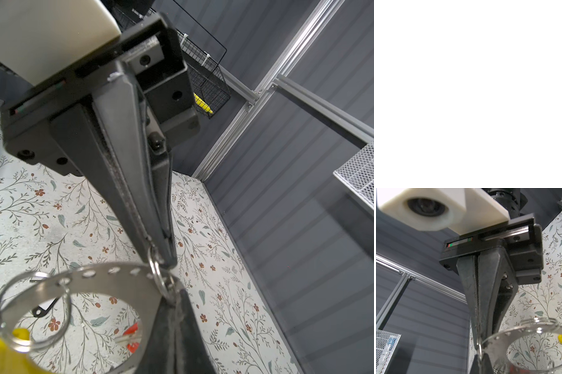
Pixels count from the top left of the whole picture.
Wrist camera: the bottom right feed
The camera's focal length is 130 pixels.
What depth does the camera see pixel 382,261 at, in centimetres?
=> Around 77.0 centimetres.
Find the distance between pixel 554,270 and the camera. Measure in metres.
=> Around 0.408 metres.
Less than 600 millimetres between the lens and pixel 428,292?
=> No.
